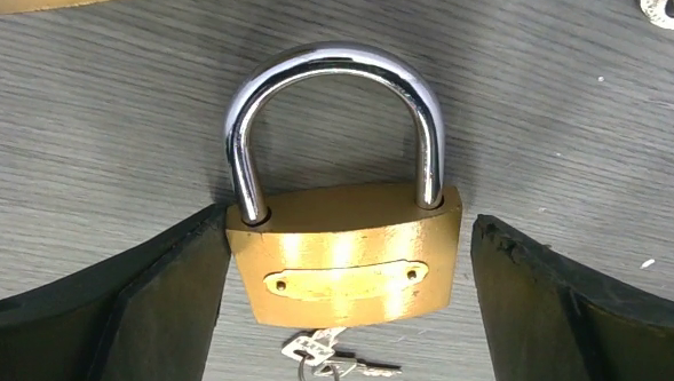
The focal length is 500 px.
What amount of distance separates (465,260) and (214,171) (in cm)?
9.3

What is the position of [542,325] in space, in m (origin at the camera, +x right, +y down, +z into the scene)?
(0.040, 0.026, 0.095)

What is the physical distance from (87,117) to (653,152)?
15.9cm

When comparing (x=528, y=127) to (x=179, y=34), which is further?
(x=528, y=127)

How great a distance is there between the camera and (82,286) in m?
0.089

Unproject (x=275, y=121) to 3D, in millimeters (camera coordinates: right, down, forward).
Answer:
(-16, -18, 129)

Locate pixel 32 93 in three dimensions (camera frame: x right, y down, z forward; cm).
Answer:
(-7.3, -2.3, 11.9)

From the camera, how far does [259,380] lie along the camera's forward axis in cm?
23.0

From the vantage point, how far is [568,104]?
0.129 metres

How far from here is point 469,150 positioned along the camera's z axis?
0.456 feet

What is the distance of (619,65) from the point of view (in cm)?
12.2

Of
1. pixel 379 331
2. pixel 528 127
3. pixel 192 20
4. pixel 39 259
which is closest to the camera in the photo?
pixel 192 20

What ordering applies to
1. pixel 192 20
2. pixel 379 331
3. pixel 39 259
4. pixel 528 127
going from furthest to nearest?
pixel 379 331 → pixel 39 259 → pixel 528 127 → pixel 192 20

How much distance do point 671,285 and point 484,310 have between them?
0.114 metres

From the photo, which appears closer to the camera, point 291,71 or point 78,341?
point 78,341

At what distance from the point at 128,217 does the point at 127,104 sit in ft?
0.138

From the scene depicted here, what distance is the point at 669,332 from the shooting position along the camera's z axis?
58 millimetres

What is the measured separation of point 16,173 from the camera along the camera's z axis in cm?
13.7

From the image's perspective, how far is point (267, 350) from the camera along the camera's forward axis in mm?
212

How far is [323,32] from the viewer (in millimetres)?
112

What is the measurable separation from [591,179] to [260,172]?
0.332 ft

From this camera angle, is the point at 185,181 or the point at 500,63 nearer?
the point at 500,63

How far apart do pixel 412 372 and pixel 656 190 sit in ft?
0.443
